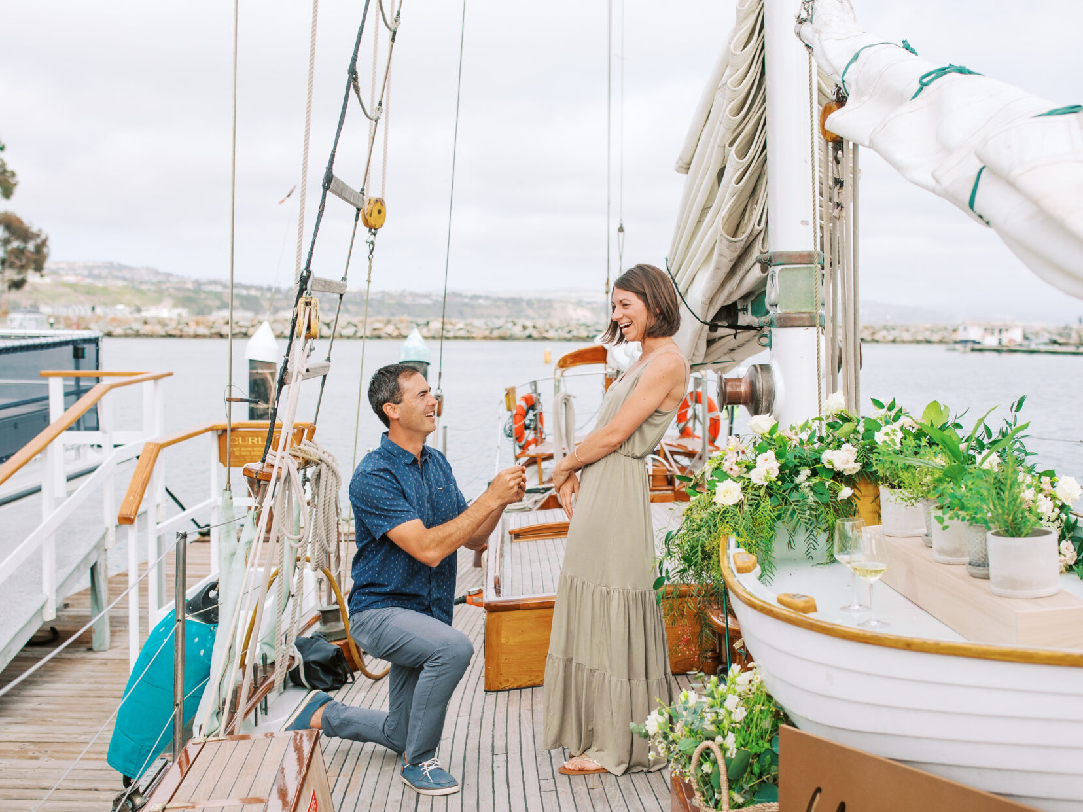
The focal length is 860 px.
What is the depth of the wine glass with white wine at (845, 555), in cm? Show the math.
Edge pixels: (848, 516), (851, 612)
Actual span ~ 20.5 cm
Apparent span = sqrt((851 - 848)**2 + (612 - 516)**2) = 96 px
Distance = focal length * actual span / apparent span = 860 * 20.5 / 96 = 183.6 cm
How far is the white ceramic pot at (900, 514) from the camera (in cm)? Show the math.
Edge pixels: (902, 490), (902, 537)
Actual span ~ 11.1 cm
Apparent span = 537 - 490 = 47 px
Distance = focal length * actual span / apparent span = 860 * 11.1 / 47 = 203.1 cm
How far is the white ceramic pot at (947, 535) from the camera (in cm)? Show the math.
Edge pixels: (936, 506), (938, 562)
Actual span ~ 11.5 cm
Apparent span = sqrt((938 - 936)**2 + (562 - 506)**2) = 56 px
Distance = focal length * actual span / apparent span = 860 * 11.5 / 56 = 176.6 cm
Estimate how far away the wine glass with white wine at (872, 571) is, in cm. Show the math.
Edge pixels: (869, 526), (869, 628)
Actual span ~ 20.9 cm
Apparent span = 628 - 526 = 102 px
Distance = focal length * actual span / apparent span = 860 * 20.9 / 102 = 176.2 cm
